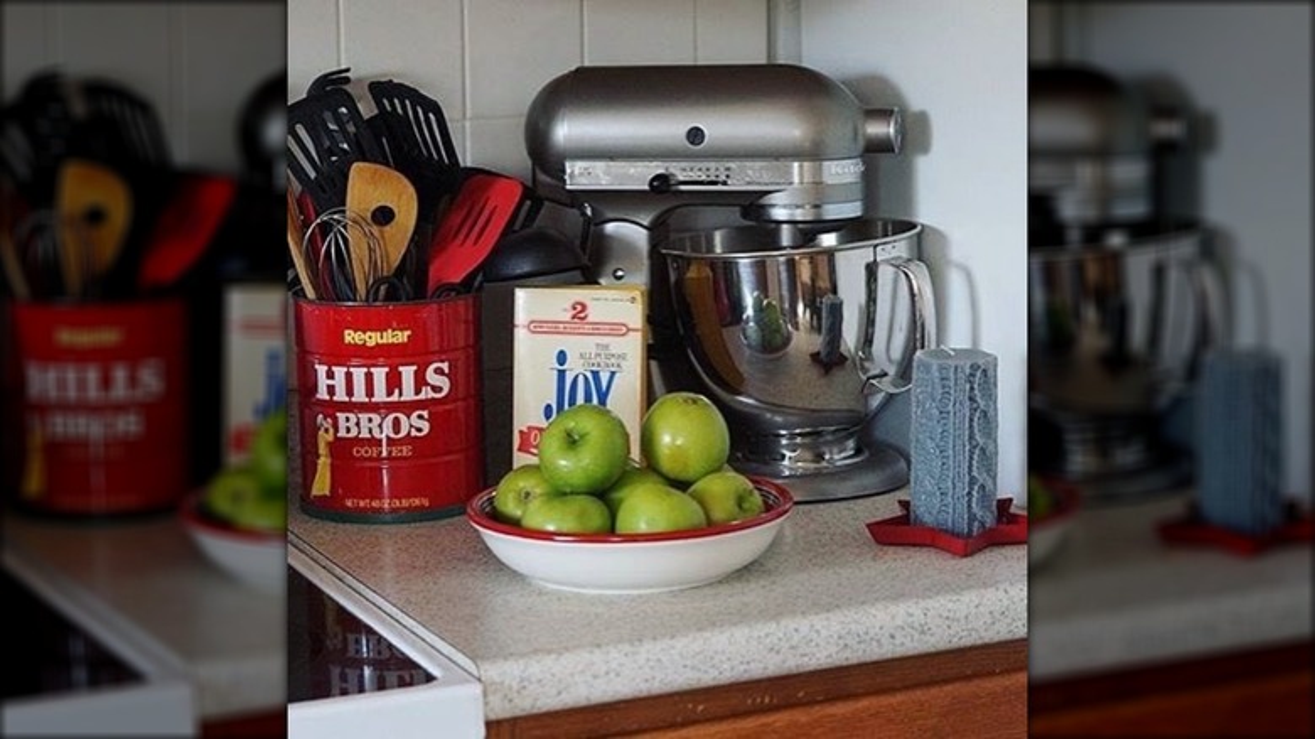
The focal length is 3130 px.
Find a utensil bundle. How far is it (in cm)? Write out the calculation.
Location: (388, 198)
Opposite edges: (287, 130), (483, 262)
Apparent size = sqrt((483 - 287)^2 + (262 - 130)^2) = 236 px
Physical size ≈ 18.0 cm
Distance = focal length * physical size / apparent size = 3130 * 18.0 / 236 = 238.7 cm
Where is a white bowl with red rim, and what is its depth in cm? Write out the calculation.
Location: (634, 549)
Opposite edges: (496, 555), (776, 535)
Apparent size = sqrt((776 - 496)^2 + (555 - 535)^2) = 281 px
Physical size ≈ 22.2 cm
Distance = focal length * physical size / apparent size = 3130 * 22.2 / 281 = 247.3 cm
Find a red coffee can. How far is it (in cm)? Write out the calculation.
Location: (388, 409)
Opposite edges: (388, 304), (390, 522)
Apparent size = sqrt((390 - 388)^2 + (522 - 304)^2) = 218 px
Physical size ≈ 16.9 cm
Distance = focal length * physical size / apparent size = 3130 * 16.9 / 218 = 242.6 cm
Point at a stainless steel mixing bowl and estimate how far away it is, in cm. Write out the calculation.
Location: (801, 328)
Opposite edges: (680, 324), (933, 328)
Apparent size = sqrt((933 - 680)^2 + (328 - 324)^2) = 253 px
Physical size ≈ 20.6 cm
Distance = focal length * physical size / apparent size = 3130 * 20.6 / 253 = 254.9 cm
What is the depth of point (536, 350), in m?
2.417
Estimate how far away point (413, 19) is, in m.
2.337
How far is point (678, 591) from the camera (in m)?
2.464
